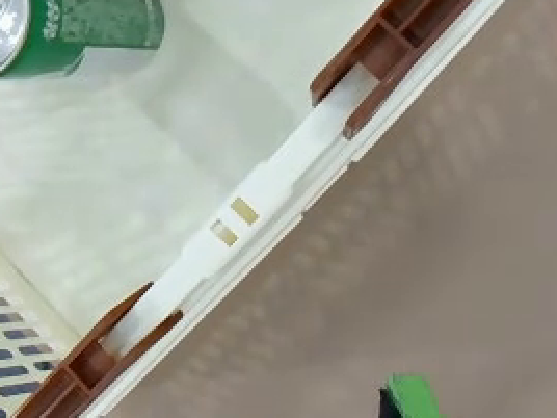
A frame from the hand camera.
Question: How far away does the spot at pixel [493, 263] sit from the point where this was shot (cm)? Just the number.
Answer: 36.0

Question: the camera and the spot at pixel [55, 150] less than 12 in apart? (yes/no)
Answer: No

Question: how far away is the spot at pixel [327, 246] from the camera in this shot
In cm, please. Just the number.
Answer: 37.7

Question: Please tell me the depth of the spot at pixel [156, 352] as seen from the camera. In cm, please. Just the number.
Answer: 20.3

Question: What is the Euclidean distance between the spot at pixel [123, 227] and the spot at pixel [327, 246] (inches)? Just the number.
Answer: 4.3

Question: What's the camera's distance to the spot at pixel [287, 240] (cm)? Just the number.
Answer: 37.9

